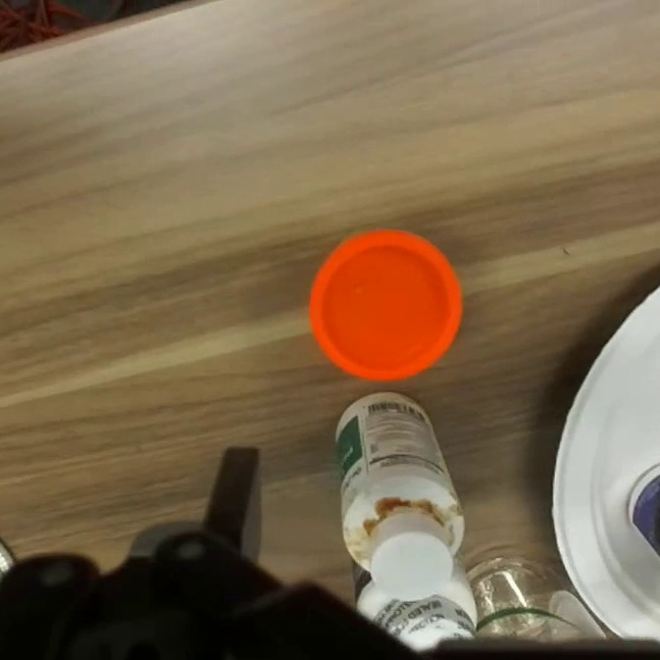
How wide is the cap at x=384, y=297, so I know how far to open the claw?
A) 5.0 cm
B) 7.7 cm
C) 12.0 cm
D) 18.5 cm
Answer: A
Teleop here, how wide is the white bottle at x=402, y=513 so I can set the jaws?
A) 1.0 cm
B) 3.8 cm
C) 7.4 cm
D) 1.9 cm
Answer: B
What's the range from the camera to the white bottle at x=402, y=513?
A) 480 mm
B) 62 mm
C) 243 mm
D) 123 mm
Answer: C
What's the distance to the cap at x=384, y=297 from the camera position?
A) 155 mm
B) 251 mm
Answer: B
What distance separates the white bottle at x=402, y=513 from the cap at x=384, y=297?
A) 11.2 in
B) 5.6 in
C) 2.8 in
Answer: C
